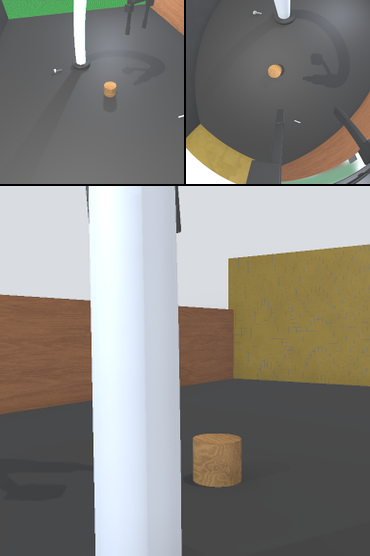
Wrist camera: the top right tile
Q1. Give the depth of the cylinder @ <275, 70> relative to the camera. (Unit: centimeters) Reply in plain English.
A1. It's roughly 30.0 centimeters from the lens.

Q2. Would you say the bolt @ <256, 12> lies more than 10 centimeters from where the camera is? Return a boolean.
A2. true

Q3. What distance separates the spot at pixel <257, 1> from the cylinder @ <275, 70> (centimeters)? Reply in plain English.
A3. roughly 37.4 centimeters

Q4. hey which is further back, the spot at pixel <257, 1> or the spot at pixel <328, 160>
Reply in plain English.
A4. Looks like the spot at pixel <328, 160>.

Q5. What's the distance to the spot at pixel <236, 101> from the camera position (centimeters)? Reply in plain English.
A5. Looks like 43.0 centimeters.

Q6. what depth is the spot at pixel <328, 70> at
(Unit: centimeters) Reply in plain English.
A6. Approximately 30.8 centimeters.

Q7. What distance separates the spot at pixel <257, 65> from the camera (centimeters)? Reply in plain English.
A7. Maybe 34.3 centimeters.

